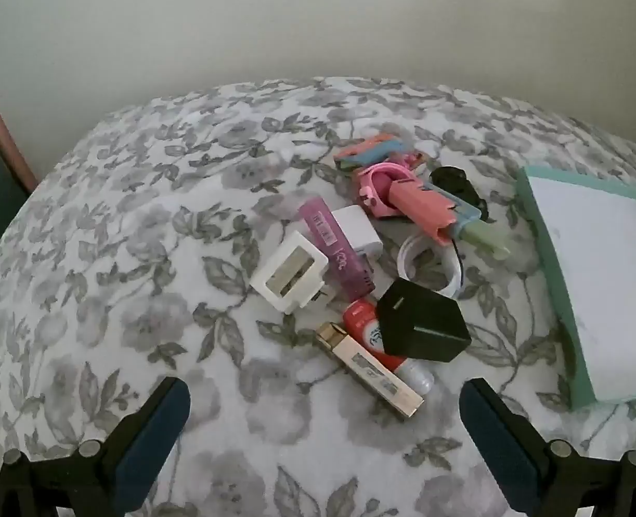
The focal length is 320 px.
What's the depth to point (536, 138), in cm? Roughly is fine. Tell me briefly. That's 35 cm.
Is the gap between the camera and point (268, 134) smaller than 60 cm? Yes.
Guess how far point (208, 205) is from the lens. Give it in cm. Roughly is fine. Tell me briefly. It's roughly 33 cm from the lens.
